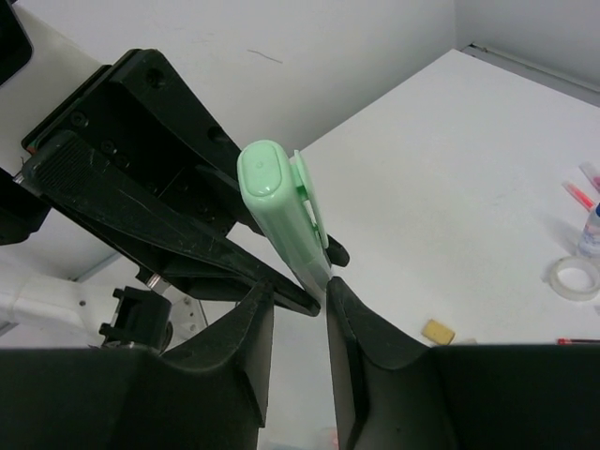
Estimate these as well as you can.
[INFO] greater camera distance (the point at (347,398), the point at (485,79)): point at (485,79)
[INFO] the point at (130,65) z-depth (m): 0.143
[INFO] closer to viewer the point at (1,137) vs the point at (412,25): point at (1,137)
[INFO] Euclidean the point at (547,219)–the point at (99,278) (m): 0.793
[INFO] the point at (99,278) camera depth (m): 0.745
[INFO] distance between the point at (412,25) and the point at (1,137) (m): 0.850
